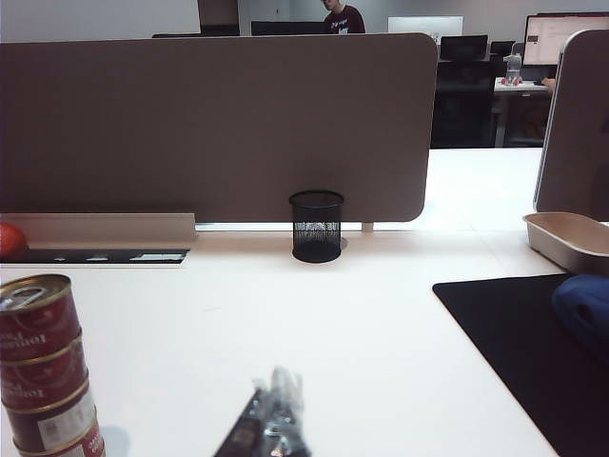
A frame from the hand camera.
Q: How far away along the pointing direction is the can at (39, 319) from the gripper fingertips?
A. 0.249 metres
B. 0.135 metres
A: B
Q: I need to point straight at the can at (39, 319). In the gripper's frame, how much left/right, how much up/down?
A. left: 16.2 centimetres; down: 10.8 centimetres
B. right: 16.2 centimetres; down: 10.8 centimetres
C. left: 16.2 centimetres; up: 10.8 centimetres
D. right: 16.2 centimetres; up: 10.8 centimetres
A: A
